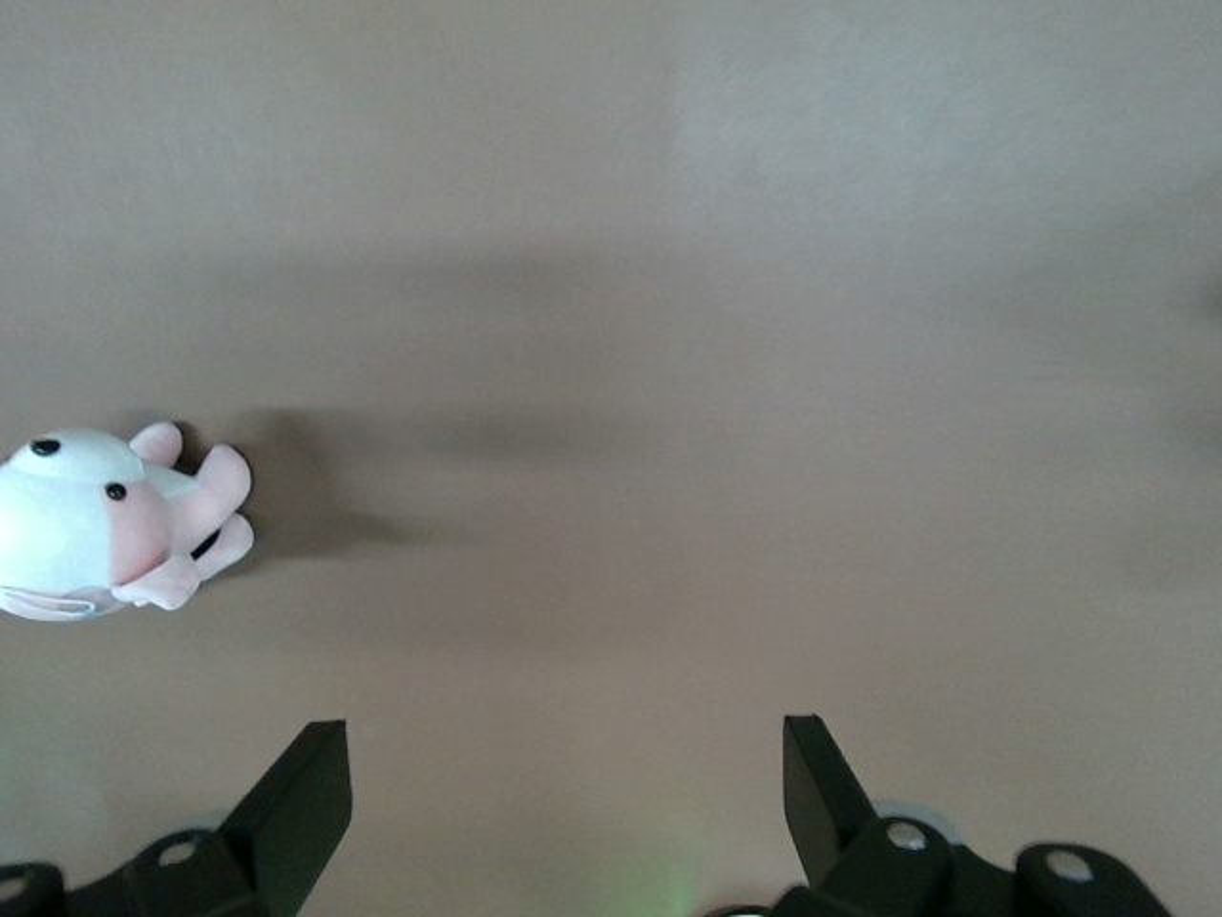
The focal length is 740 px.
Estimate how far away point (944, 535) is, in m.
0.52
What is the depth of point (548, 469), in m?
0.53
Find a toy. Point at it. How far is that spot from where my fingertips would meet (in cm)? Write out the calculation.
Where the fingertips would meet: pixel (567, 730), depth ≈ 16.4 cm
Toy: pixel (107, 530), depth ≈ 42.2 cm
Ahead = object depth − fingertip depth = 42.2 − 16.4 = 25.8 cm
Right of the fingertips ≈ -28.2 cm
Down from the fingertips ≈ -2.0 cm
Straight-line distance = √(ahead² + right² + down²) = √(25.8² + (-28.2)² + (-2.0)²) = 38.3 cm
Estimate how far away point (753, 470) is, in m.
0.52
